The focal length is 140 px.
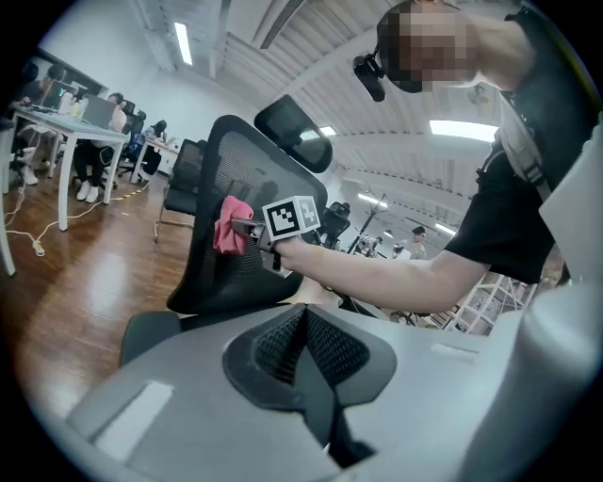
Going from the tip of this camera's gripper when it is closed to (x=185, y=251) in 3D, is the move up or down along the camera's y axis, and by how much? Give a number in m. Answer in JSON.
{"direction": "down", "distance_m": 0.082}

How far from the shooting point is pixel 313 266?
9.75 inches

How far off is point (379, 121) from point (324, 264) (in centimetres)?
297.5

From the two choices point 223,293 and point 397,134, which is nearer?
point 223,293

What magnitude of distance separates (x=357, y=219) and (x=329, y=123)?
11.188 feet

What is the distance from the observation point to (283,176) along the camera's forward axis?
0.441m

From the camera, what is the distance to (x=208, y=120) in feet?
7.770

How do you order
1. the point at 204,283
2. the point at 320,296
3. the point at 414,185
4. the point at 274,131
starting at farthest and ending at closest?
the point at 414,185 > the point at 320,296 > the point at 274,131 > the point at 204,283

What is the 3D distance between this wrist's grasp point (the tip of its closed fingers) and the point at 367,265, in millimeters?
160

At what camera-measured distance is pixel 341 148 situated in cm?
314.8

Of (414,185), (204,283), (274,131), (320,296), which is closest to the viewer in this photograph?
(204,283)

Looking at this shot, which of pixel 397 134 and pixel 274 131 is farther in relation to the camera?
pixel 397 134

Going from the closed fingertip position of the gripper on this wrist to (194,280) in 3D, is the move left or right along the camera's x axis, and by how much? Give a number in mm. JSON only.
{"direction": "left", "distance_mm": 271}

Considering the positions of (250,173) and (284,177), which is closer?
(250,173)

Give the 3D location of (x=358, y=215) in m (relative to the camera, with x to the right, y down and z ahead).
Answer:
(1.976, -0.833, 5.136)

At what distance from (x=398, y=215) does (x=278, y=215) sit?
5573 millimetres

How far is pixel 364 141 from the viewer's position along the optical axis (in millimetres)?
2507

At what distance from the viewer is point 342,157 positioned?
13.519 ft

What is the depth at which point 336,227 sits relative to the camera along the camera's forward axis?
2.144m

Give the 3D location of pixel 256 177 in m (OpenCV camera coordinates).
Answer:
(-0.136, -0.167, 0.370)

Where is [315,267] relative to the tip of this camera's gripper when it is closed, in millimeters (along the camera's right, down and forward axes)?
(9, 0, 137)

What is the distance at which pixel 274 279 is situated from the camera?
46.9 centimetres

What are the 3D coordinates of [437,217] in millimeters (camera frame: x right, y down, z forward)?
(4215, -620, 3589)

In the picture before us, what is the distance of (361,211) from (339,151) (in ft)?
7.649

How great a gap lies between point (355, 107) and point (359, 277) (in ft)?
9.824

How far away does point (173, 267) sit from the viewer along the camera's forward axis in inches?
34.48

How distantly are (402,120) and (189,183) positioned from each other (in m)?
3.013
